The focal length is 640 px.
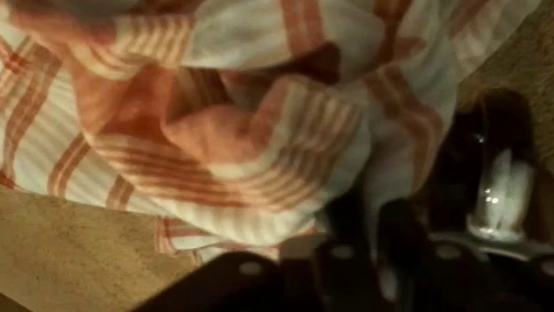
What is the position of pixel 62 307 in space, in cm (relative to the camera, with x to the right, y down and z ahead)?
(-13.4, 9.4, 39.3)

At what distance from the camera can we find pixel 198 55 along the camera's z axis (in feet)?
0.497

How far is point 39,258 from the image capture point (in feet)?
1.217

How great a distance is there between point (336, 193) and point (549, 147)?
14.4 cm

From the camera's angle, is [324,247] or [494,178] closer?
[324,247]

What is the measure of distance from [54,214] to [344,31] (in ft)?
0.815

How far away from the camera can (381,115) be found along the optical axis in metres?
0.157

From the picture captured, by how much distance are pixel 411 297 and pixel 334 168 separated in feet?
0.115

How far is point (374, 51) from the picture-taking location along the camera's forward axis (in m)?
0.158

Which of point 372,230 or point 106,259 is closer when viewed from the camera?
point 372,230

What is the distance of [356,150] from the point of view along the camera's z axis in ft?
0.500

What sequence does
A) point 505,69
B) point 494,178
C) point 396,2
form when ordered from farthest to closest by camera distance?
point 505,69, point 494,178, point 396,2

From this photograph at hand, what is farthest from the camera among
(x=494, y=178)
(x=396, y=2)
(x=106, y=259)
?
(x=106, y=259)

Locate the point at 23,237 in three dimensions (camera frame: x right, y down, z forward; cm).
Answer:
(-14.7, 4.7, 36.4)

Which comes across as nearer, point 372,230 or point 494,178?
point 372,230

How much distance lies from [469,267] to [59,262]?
298 mm

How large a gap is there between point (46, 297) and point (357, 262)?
0.316 metres

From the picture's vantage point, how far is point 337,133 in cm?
14.9

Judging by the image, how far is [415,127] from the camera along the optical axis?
161mm

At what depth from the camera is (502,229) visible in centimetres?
18.7

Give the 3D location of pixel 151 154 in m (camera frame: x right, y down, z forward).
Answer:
(-0.032, 0.000, 0.163)

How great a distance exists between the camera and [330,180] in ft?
0.504

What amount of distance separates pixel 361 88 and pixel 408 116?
15 millimetres
